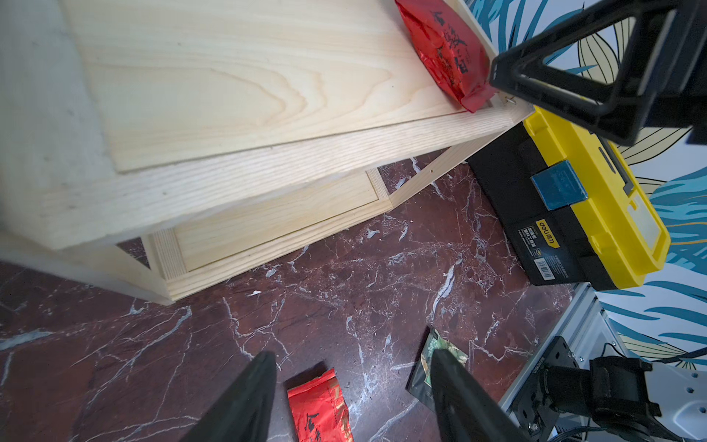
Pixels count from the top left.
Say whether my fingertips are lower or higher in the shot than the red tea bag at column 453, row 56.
The fingertips are lower in the shot.
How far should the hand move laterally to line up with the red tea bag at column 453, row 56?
Close to 7.1cm right.
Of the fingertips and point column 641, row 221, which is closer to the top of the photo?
Point column 641, row 221 is nearer the top of the photo than the fingertips.
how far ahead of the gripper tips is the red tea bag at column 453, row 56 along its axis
Estimated 14.4cm.
